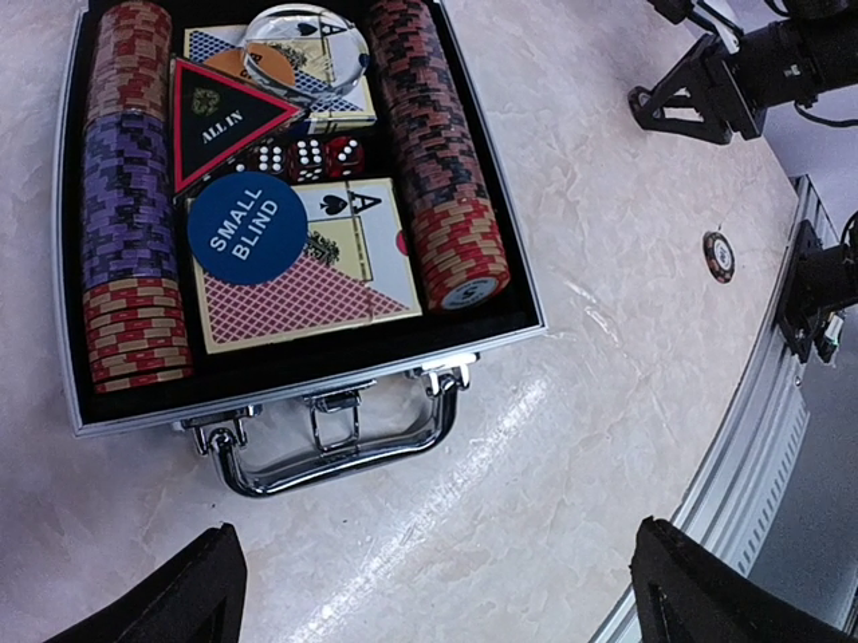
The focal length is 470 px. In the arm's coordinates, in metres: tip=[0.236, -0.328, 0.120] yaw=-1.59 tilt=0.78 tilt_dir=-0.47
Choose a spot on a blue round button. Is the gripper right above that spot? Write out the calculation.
Blue round button: at (248, 228)
Where the gripper would land: (332, 493)
Offset right in the image: about -0.042 m
Offset up in the image: about 0.105 m
Image right, in the arm's axes = (cos(yaw), sin(yaw)) = (cos(-1.59), sin(-1.59)) = (-0.019, -1.000)
Image up, in the arm's axes = (-sin(yaw), cos(yaw)) = (1.000, -0.019)
Move = offset right * image right + offset up * image up = -0.042 * (-0.019, -1.000) + 0.105 * (1.000, -0.019) = (0.106, 0.040) m
Goal = tip + move = (0.236, -0.328) + (0.106, 0.040) = (0.342, -0.288) m
Length of the move = sqrt(0.106^2 + 0.040^2) = 0.113 m
Lined up (within 0.02 m)? 0.113 >= 0.02, so no
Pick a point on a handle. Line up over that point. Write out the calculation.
Handle: at (329, 462)
Where the gripper would land: (332, 493)
Offset right in the image: about -0.002 m
Offset up in the image: about 0.015 m
Image right, in the arm's axes = (cos(yaw), sin(yaw)) = (cos(-1.59), sin(-1.59)) = (-0.019, -1.000)
Image up, in the arm's axes = (-sin(yaw), cos(yaw)) = (1.000, -0.019)
Move = offset right * image right + offset up * image up = -0.002 * (-0.019, -1.000) + 0.015 * (1.000, -0.019) = (0.015, 0.002) m
Goal = tip + move = (0.236, -0.328) + (0.015, 0.002) = (0.251, -0.326) m
Length of the move = sqrt(0.015^2 + 0.002^2) = 0.015 m
Lined up before moving (within 0.02 m)? 0.015 < 0.02, so yes
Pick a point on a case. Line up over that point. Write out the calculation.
Case: at (326, 369)
Where the gripper would land: (332, 493)
Offset right in the image: about -0.008 m
Offset up in the image: about 0.052 m
Image right, in the arm's axes = (cos(yaw), sin(yaw)) = (cos(-1.59), sin(-1.59)) = (-0.019, -1.000)
Image up, in the arm's axes = (-sin(yaw), cos(yaw)) = (1.000, -0.019)
Move = offset right * image right + offset up * image up = -0.008 * (-0.019, -1.000) + 0.052 * (1.000, -0.019) = (0.052, 0.007) m
Goal = tip + move = (0.236, -0.328) + (0.052, 0.007) = (0.288, -0.321) m
Length of the move = sqrt(0.052^2 + 0.007^2) = 0.052 m
Lined up before moving (within 0.02 m)? 0.052 >= 0.02, so no
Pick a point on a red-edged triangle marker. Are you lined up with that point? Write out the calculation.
Red-edged triangle marker: at (221, 114)
Where the gripper would land: (332, 493)
Offset right in the image: about -0.061 m
Offset up in the image: about 0.150 m
Image right, in the arm's axes = (cos(yaw), sin(yaw)) = (cos(-1.59), sin(-1.59)) = (-0.019, -1.000)
Image up, in the arm's axes = (-sin(yaw), cos(yaw)) = (1.000, -0.019)
Move = offset right * image right + offset up * image up = -0.061 * (-0.019, -1.000) + 0.150 * (1.000, -0.019) = (0.151, 0.058) m
Goal = tip + move = (0.236, -0.328) + (0.151, 0.058) = (0.387, -0.270) m
Length of the move = sqrt(0.151^2 + 0.058^2) = 0.162 m
Lined up (within 0.02 m)? 0.162 >= 0.02, so no
